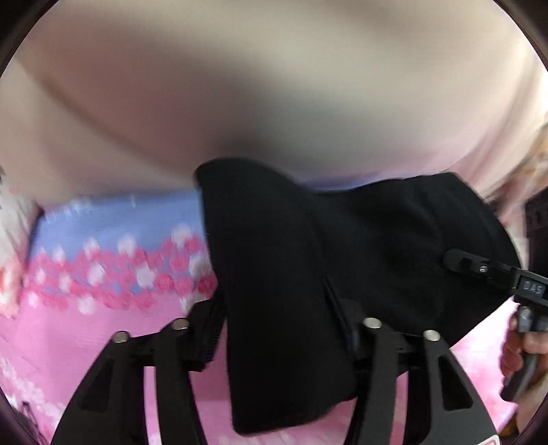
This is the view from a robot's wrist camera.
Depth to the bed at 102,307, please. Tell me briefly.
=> The depth of the bed at 102,307 is 21.4 cm.
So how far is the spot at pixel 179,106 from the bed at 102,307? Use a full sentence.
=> The spot at pixel 179,106 and the bed at 102,307 sit about 28.7 cm from each other.
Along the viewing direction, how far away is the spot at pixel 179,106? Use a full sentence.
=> Relative to the camera, the spot at pixel 179,106 sits at a depth of 18.7 cm.
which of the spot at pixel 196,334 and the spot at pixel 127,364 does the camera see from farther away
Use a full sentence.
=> Looking at the spot at pixel 196,334 and the spot at pixel 127,364, the one further back is the spot at pixel 196,334.
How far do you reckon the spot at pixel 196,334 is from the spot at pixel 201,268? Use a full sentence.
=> As the crow flies, the spot at pixel 196,334 to the spot at pixel 201,268 is 20.6 cm.
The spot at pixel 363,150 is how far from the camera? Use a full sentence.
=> The spot at pixel 363,150 has a depth from the camera of 27.5 cm.
